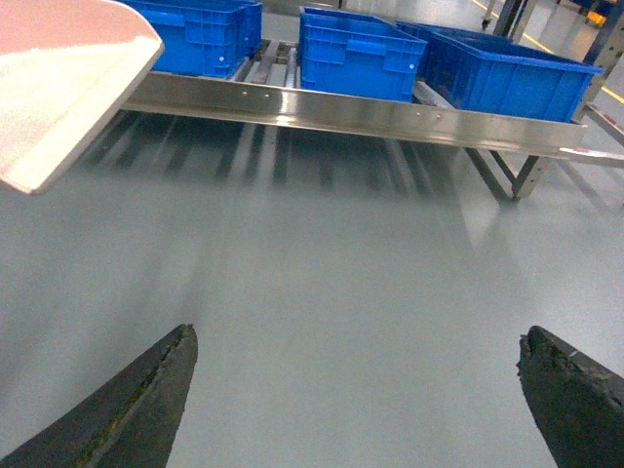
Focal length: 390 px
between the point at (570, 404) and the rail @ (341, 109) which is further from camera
The farther one is the rail @ (341, 109).

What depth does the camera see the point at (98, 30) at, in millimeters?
Roughly 340 millimeters.

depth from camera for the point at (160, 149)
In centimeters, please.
I'd say 143.5 centimeters.

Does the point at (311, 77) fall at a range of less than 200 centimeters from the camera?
Yes

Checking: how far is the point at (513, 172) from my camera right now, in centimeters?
Estimated at 149.9 centimeters.

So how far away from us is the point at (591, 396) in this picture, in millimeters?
Estimated at 75 millimeters.

